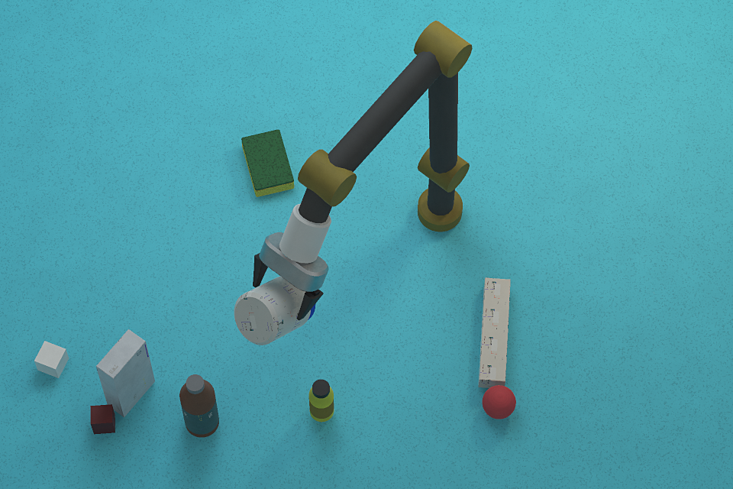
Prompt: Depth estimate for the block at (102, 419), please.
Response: 3.42 meters.

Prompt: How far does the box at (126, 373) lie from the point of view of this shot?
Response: 3.35 meters.

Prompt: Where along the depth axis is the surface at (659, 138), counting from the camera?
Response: 3.72 meters.

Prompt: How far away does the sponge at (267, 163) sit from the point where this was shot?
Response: 3.66 meters.

